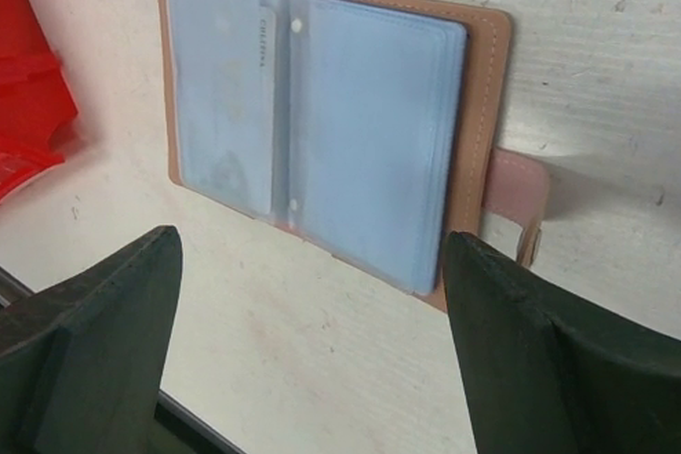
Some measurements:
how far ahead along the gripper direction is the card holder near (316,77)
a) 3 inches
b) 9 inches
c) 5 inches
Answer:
a
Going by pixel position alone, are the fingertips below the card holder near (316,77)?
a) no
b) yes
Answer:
b
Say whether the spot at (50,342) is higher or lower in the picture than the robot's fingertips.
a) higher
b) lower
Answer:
b
